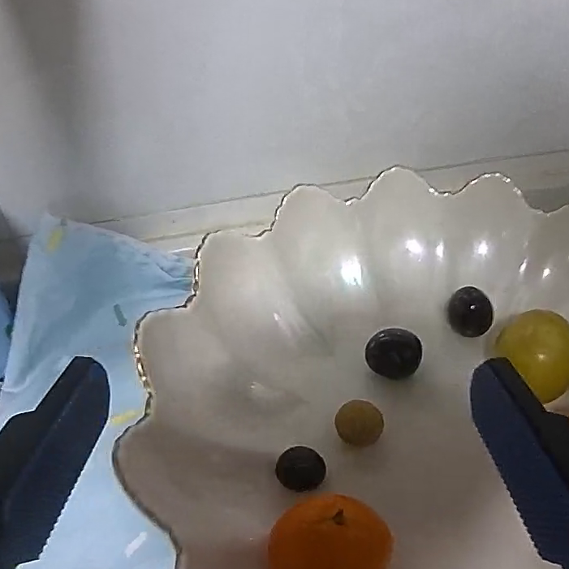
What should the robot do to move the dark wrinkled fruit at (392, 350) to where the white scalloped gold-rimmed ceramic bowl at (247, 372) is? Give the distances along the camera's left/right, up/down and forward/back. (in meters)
left by 0.073 m, down by 0.012 m, forward by 0.003 m
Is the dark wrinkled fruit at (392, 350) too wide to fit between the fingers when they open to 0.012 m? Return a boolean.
true
